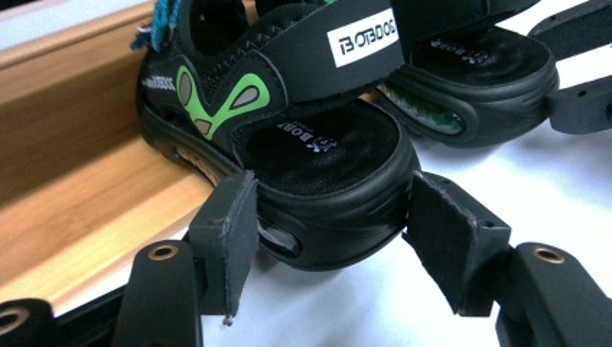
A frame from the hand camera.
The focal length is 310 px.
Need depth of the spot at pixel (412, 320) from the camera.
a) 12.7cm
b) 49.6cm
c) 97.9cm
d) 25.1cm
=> a)
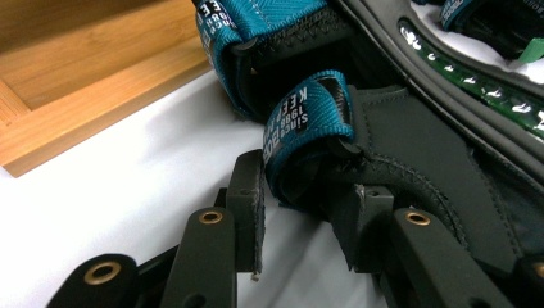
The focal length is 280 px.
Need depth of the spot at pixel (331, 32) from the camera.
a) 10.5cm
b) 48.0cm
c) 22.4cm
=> a)
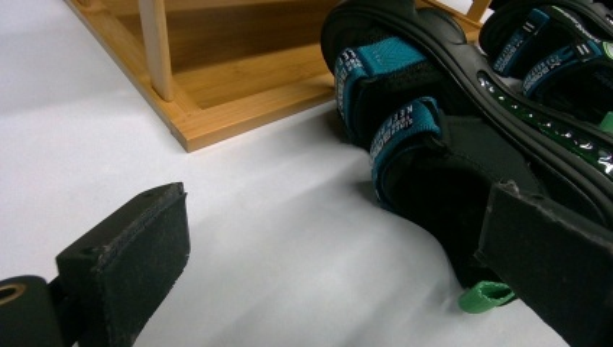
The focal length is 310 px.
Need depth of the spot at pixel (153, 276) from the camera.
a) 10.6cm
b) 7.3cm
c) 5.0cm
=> b)
